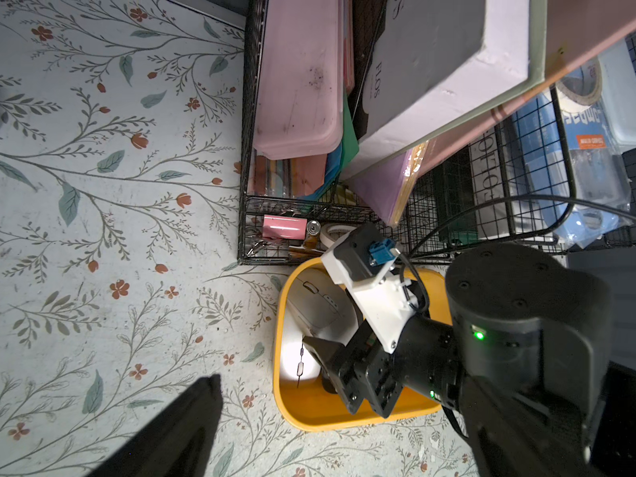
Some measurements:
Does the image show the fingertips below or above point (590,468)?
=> Above
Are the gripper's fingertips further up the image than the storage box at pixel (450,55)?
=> No
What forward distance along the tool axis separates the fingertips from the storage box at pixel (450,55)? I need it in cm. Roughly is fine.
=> 11 centimetres
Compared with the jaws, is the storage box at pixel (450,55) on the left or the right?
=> Right
